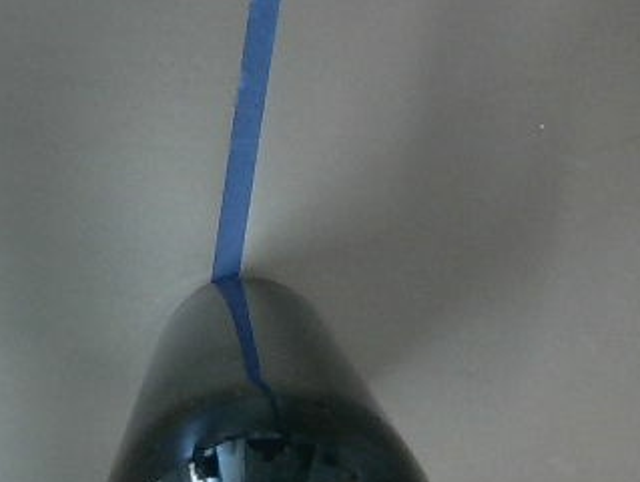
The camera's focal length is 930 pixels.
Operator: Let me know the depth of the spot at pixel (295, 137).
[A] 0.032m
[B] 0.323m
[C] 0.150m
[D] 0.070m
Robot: B
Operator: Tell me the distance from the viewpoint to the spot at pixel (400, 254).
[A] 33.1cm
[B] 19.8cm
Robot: A
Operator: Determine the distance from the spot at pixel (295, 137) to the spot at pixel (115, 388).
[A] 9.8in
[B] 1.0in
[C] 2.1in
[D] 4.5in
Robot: D
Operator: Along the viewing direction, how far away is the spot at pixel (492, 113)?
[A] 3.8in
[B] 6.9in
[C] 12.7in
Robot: C
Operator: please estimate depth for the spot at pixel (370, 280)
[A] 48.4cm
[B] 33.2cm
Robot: B
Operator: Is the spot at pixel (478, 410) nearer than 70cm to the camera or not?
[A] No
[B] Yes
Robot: B
